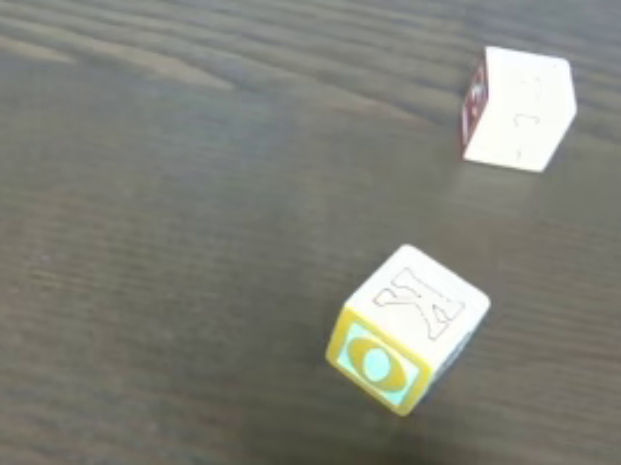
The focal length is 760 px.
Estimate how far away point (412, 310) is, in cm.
20.3
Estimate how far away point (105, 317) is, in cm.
22.8
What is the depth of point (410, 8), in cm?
32.8
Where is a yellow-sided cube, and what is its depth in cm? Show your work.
Position in the image: (408, 328)
Endpoints: (359, 387), (446, 267)
Size in the image = √((446 - 359)² + (387 - 267)²) = 148 px
Physical size ≈ 4.2 cm
Distance = focal length · physical size / size in the image = 760 · 4.2 / 148 = 21.6 cm
